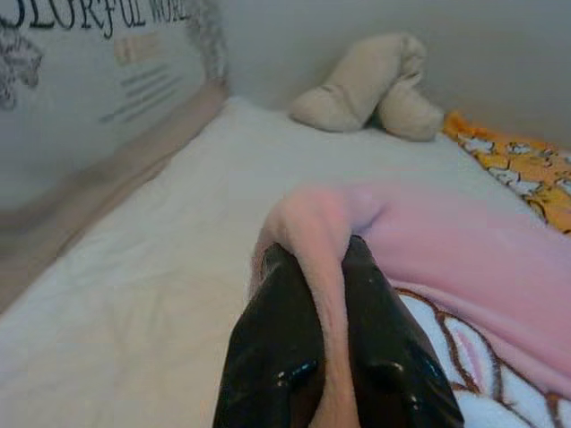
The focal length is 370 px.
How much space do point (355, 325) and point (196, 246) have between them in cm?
49.7

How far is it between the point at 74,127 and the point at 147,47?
289 mm

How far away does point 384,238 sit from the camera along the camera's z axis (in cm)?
11.6

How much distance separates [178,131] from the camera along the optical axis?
89.4cm

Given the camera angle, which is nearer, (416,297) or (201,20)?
(416,297)

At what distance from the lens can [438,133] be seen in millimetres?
1274

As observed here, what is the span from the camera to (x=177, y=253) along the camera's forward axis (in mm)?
518

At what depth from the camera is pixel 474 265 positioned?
118 mm

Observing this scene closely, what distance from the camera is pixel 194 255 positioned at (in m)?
0.52

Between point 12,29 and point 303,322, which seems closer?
point 303,322

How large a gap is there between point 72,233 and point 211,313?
25.3 centimetres

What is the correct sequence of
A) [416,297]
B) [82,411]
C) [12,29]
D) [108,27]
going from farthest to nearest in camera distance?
[108,27] → [12,29] → [82,411] → [416,297]

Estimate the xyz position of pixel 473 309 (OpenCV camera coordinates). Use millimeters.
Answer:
(54, 28, 105)

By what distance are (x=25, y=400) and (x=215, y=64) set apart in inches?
42.13

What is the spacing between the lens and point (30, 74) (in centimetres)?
43.6

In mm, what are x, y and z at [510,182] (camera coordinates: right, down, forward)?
(572, -81, 926)

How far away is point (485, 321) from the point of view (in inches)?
4.07

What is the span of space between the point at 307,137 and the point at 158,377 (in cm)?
79.6

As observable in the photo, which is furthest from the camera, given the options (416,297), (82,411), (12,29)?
(12,29)

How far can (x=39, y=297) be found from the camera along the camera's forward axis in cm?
41.7

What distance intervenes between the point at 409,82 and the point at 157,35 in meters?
0.74

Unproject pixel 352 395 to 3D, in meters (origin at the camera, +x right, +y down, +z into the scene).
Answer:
(0.011, 0.029, 0.058)

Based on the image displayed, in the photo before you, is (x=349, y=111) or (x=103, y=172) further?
(x=349, y=111)
